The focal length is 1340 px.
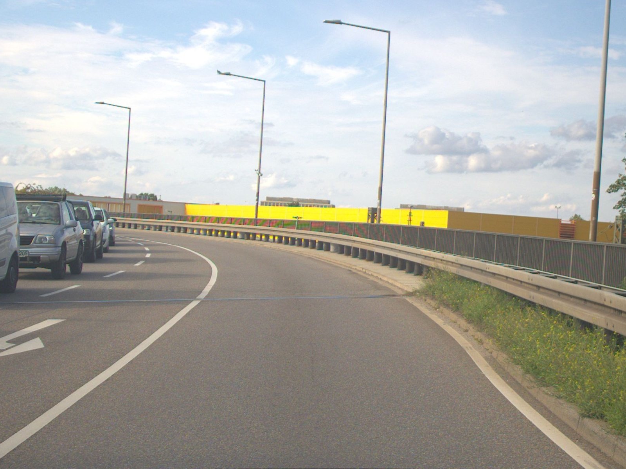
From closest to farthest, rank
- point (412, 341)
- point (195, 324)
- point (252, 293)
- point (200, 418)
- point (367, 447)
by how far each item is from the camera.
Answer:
point (367, 447)
point (200, 418)
point (412, 341)
point (195, 324)
point (252, 293)

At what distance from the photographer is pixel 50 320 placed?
58.9 feet

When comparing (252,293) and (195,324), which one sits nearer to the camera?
(195,324)

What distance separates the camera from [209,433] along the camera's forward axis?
364 inches

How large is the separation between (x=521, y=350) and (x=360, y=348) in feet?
9.63

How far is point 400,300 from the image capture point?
23267 millimetres

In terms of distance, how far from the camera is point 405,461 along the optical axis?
323 inches

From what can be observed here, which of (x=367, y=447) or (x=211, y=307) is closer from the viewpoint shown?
(x=367, y=447)

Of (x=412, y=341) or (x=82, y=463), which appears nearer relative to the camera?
(x=82, y=463)

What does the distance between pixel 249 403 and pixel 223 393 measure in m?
0.63

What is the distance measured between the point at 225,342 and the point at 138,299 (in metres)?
7.21

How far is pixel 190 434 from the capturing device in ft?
30.1

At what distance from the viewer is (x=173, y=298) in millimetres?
22565

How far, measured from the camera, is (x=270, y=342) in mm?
15451

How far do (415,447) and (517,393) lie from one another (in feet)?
8.95

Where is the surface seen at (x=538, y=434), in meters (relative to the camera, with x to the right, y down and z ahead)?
(1.54, 1.35, 9.12)

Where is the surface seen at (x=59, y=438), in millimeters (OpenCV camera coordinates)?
(-1676, 1343, 8867)

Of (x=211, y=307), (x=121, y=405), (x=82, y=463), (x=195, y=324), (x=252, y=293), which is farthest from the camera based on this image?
(x=252, y=293)

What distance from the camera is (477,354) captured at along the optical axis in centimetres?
1430

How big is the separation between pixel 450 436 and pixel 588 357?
1933mm

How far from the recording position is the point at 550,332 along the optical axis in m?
12.3

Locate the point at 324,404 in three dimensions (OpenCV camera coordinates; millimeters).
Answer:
(95, 1334, 10577)

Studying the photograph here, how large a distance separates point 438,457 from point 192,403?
9.48ft
